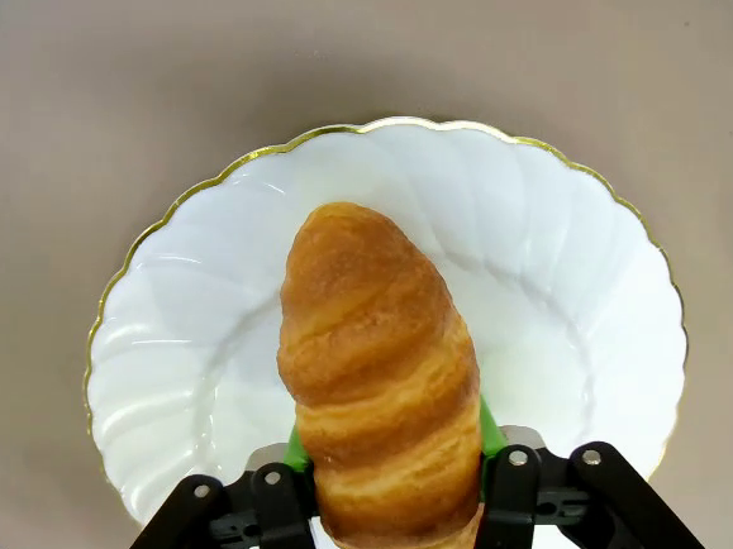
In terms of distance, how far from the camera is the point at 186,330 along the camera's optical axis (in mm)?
130

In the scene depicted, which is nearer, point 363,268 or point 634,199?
point 363,268

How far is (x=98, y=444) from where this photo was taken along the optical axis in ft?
0.455

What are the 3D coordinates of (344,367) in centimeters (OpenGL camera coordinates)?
(-0.5, -2.1, -10.2)

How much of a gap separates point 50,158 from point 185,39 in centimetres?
5.9

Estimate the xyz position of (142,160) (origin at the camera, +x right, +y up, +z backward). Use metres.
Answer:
(-0.067, 0.035, -0.124)

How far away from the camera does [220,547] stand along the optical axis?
3.66 inches

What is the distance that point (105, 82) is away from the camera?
0.115m

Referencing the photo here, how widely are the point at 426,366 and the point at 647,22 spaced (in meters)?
0.135

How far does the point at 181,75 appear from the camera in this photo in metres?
0.117

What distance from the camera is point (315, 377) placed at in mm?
104

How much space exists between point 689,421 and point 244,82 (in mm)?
235

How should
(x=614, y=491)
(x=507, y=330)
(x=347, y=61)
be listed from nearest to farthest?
(x=614, y=491) < (x=347, y=61) < (x=507, y=330)

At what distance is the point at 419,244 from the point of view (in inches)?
5.06

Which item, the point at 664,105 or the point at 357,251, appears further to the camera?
the point at 664,105

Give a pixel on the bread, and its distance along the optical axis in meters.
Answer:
[372, 373], 0.101 meters

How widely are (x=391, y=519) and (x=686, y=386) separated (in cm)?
15.4

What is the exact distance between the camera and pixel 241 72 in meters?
0.118
